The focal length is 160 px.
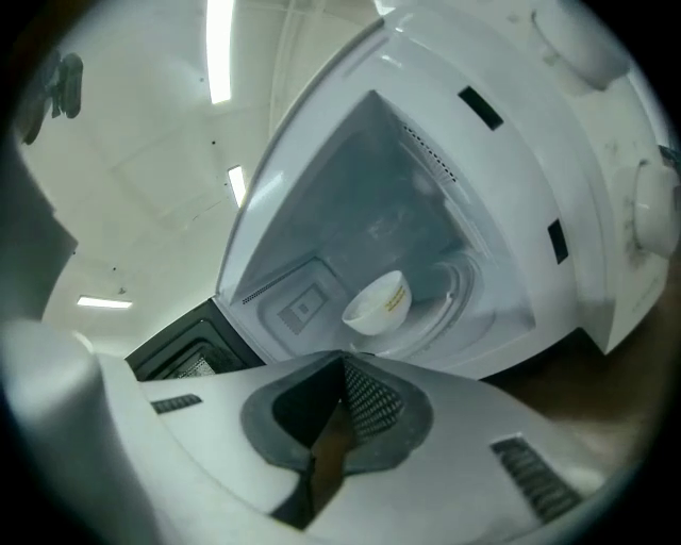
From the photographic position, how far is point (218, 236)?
322.5 cm

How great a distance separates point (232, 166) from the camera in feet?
7.700

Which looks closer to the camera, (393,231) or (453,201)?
(453,201)

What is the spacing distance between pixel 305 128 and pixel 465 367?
7.96 inches

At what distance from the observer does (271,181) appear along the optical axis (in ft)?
0.313

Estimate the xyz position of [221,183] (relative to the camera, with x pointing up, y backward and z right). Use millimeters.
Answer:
(1723, -2465, -2348)

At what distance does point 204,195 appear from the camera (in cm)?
236.1

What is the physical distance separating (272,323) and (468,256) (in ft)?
1.029

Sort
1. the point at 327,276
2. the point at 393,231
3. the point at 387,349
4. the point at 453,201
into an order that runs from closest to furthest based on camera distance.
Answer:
the point at 453,201, the point at 387,349, the point at 393,231, the point at 327,276

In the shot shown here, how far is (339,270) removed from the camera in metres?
0.416

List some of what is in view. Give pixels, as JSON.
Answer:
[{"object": "bowl", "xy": [380, 300]}]

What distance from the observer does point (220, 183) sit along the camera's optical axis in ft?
8.033

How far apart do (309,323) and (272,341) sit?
10.2cm

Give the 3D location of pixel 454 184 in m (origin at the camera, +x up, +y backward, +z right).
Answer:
(0.052, -0.077, 0.067)

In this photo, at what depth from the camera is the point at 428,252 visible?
31.5cm

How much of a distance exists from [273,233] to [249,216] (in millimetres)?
24

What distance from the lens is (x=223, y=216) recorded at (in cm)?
308.6

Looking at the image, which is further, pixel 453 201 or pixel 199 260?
pixel 199 260
